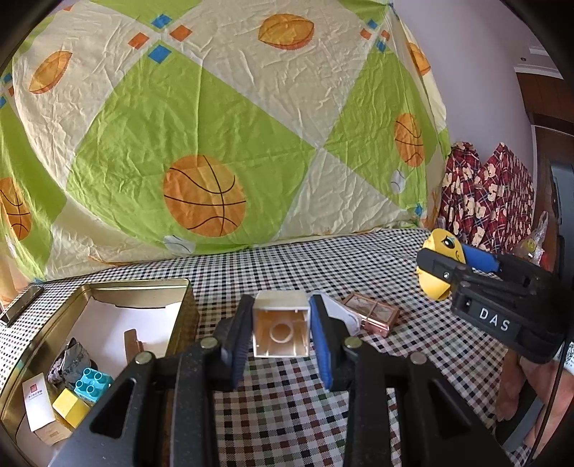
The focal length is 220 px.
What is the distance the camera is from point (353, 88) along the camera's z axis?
398 mm

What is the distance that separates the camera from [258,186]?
1.336ft

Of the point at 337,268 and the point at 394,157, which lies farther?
the point at 394,157

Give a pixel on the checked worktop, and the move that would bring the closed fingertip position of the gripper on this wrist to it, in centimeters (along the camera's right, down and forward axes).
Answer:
[437,344], offset (18.2, 7.9, 5.6)

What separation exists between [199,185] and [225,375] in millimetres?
363

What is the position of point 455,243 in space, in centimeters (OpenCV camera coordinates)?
(16.4, -0.2, 15.8)

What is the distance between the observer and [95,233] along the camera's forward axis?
336 mm

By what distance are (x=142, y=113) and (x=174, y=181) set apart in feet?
0.491

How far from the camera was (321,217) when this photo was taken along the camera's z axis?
478 millimetres

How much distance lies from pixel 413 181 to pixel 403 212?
9.9 centimetres

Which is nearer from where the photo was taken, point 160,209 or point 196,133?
point 196,133

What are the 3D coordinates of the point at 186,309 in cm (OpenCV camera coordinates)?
(-10.3, 6.9, 21.6)

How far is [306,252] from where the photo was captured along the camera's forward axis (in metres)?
0.451

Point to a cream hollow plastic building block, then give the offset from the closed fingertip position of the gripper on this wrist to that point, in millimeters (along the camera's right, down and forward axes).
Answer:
(280,329), offset (0, 11, -18)

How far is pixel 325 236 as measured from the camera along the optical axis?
505 mm

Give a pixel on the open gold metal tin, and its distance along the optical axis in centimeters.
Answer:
(180,316), 19.5 centimeters

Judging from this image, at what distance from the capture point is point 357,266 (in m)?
0.385

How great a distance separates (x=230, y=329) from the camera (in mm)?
88

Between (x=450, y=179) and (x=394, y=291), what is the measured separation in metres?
0.604

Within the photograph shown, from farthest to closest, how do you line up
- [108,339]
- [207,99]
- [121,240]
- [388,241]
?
[388,241] → [121,240] → [207,99] → [108,339]
